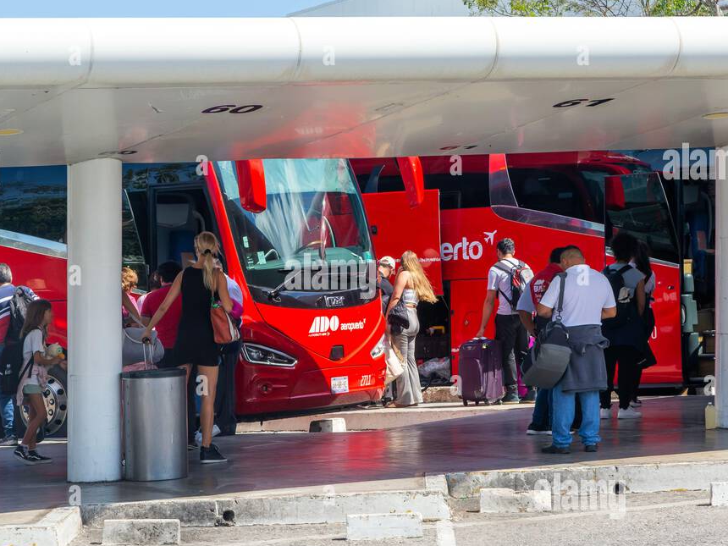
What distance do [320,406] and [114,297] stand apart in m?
5.09

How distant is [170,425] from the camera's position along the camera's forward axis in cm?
1017

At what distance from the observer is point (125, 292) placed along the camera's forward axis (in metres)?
13.8

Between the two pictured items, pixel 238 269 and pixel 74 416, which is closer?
pixel 74 416

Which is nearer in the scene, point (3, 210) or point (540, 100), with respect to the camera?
point (540, 100)

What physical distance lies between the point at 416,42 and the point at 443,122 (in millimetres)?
1802

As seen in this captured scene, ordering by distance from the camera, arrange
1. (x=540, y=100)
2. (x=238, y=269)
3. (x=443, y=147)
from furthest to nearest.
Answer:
(x=238, y=269) → (x=443, y=147) → (x=540, y=100)

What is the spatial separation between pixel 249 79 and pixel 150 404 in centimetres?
327

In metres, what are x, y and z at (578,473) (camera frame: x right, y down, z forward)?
(1.52, 1.42, 9.53)

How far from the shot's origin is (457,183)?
17.2 meters

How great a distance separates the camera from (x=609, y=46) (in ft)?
27.3

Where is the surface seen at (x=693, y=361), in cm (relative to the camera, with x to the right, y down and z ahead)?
(410, 110, 1677)

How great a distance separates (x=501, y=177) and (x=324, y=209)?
2.82 metres

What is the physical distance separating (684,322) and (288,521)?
29.4 feet

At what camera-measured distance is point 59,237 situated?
14177mm

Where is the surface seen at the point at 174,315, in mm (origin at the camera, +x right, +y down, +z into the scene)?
(-1815, 406, 12835)

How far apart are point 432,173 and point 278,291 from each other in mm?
3806

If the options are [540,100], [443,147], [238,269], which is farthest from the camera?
[238,269]

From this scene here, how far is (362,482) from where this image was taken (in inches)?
381

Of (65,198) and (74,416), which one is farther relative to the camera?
(65,198)

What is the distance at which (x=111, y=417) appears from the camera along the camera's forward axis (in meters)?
10.2

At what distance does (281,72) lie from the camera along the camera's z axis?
308 inches

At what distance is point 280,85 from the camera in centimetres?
797
